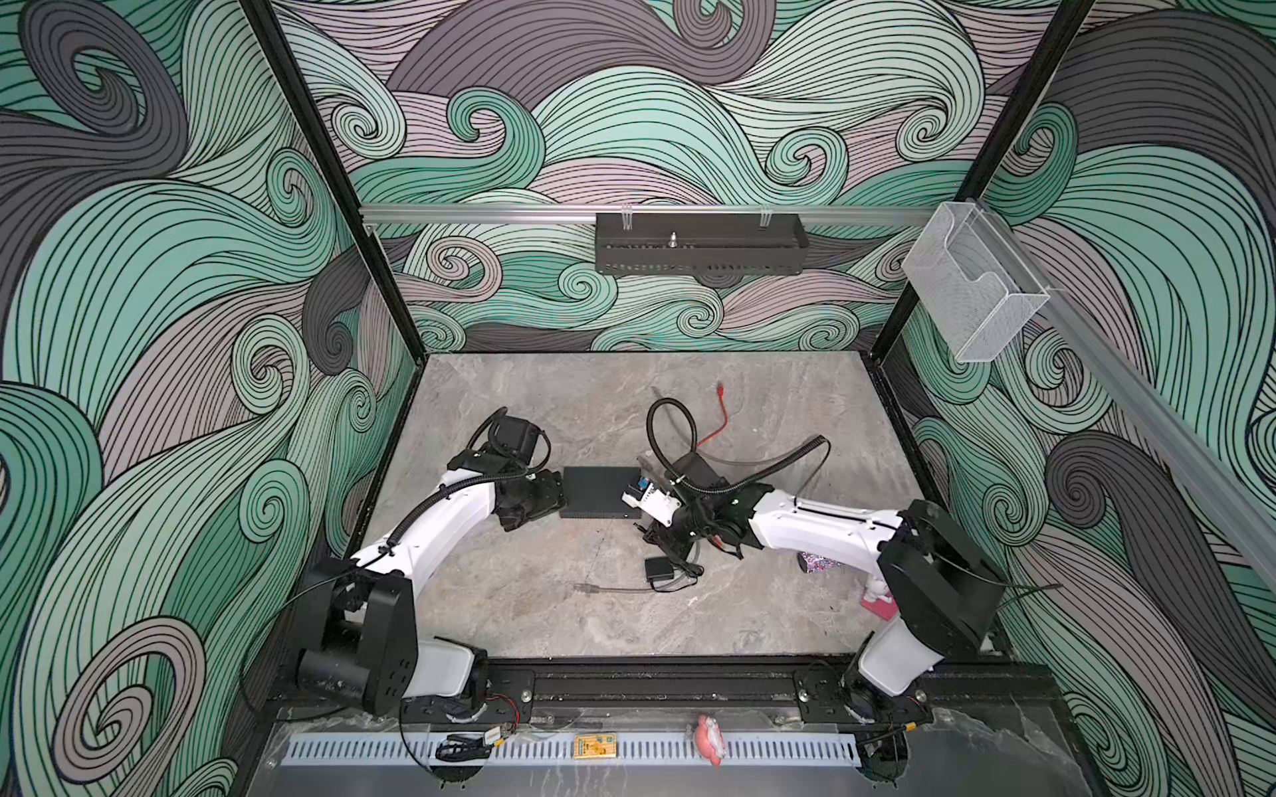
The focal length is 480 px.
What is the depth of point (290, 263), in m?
0.809
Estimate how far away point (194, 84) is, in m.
0.633
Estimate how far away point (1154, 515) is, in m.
0.629
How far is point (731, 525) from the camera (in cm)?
64.6
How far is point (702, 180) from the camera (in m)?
0.952
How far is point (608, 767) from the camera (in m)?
0.693
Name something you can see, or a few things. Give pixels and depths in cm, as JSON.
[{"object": "white slotted cable duct", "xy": [304, 748], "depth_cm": 70.7}, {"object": "pink toy on duct", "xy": [710, 739], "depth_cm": 66.8}]
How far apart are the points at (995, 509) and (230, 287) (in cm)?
132.6
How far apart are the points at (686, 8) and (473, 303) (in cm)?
73.4
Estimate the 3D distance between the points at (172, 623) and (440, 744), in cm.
39.8
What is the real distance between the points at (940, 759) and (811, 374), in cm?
77.4
